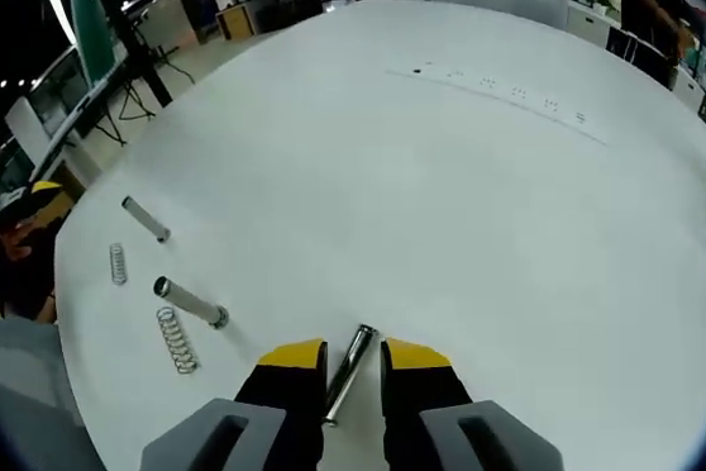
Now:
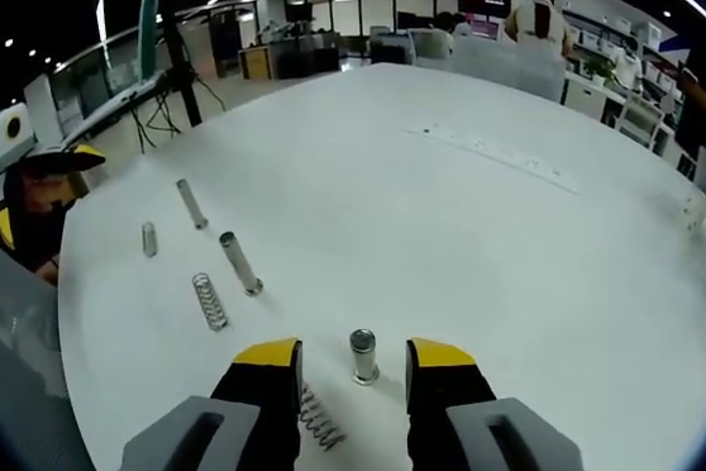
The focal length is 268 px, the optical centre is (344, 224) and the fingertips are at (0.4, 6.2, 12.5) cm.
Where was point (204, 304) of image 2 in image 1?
[171, 342]
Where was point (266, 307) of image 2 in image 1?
[232, 339]
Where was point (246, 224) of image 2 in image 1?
[208, 230]
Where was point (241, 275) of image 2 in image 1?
[198, 314]
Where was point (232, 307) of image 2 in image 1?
[198, 342]
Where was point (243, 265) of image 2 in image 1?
[196, 305]
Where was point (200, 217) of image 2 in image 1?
[160, 229]
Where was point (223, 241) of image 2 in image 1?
[160, 289]
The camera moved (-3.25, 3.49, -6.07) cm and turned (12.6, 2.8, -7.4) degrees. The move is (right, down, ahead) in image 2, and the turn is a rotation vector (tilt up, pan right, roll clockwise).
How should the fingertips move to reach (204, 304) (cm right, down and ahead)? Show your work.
Same point in image 1: (171, 342)
Lens distortion: too large to triangulate
Depth by eye ≈ 18.8 cm
Right of the camera ≈ -11.3 cm
Down from the camera ≈ 6.4 cm
Offset = (right, down, depth) − fingertips = (-11.3, 6.4, 18.8) − (0.4, 6.2, 12.5) = (-11.7, 0.2, 6.3) cm
Between the fingers? no
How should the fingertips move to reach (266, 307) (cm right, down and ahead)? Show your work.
Same point in image 1: (232, 339)
Lens distortion: too large to triangulate
Depth by eye ≈ 19.0 cm
Right of the camera ≈ -5.9 cm
Down from the camera ≈ 6.2 cm
Offset = (right, down, depth) − fingertips = (-5.9, 6.2, 19.0) − (0.4, 6.2, 12.5) = (-6.3, 0.0, 6.5) cm
Between the fingers? no
